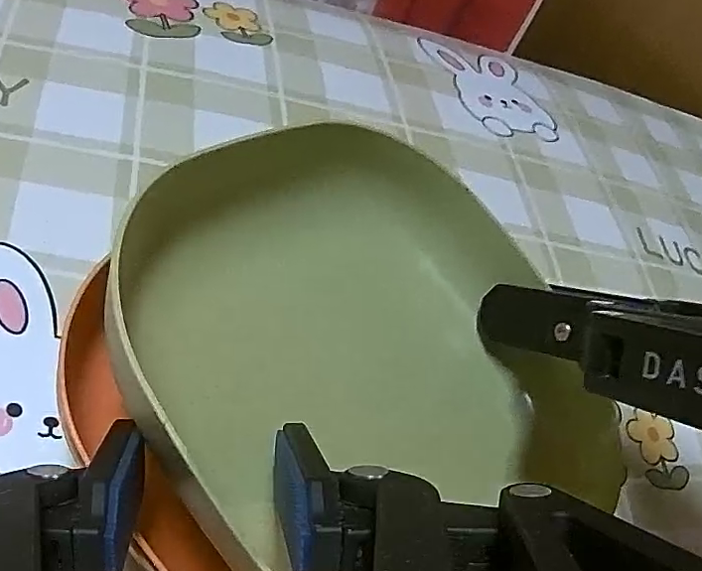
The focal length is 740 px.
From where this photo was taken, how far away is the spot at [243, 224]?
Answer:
7.6 in
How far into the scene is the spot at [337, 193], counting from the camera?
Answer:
8.5 in
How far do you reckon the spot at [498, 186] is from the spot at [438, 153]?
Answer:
1.4 in
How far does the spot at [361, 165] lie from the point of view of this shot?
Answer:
8.7 in
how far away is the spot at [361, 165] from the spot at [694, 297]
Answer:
10.4 in
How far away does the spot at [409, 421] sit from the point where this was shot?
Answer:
7.6 in
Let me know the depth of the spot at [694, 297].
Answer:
15.5 in
